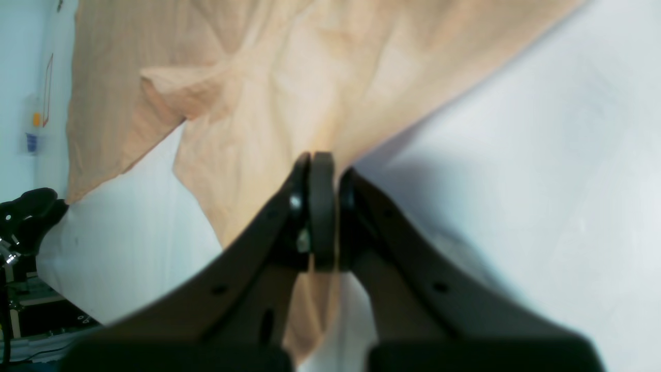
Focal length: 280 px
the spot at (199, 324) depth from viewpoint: 0.05 meters.
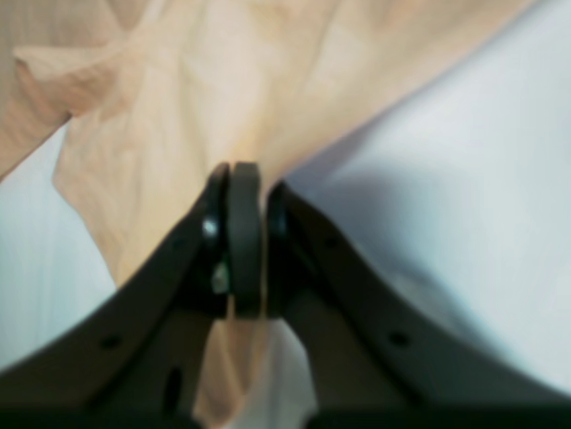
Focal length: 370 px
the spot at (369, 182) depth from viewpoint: 0.12 meters.
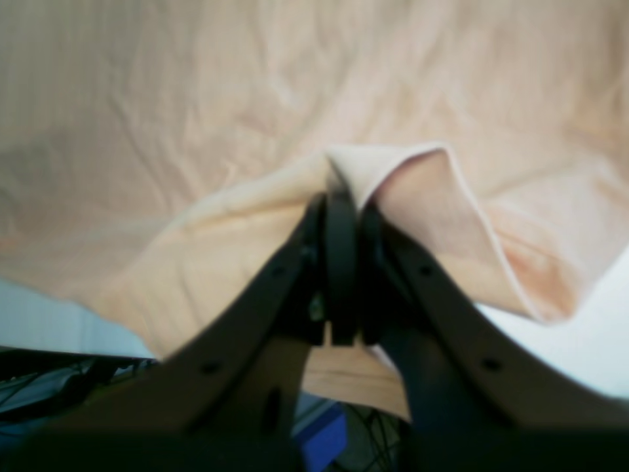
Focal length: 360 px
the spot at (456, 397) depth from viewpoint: 0.06 meters.
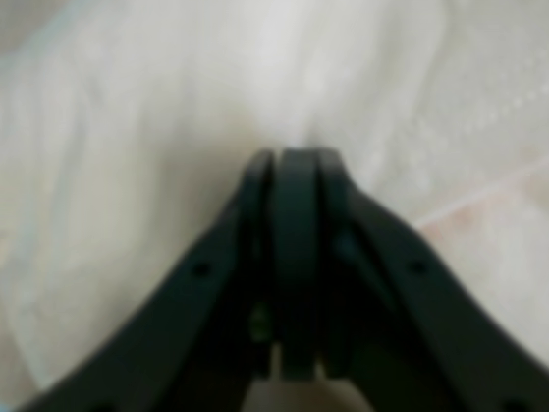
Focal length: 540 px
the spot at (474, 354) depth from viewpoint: 0.06 meters.
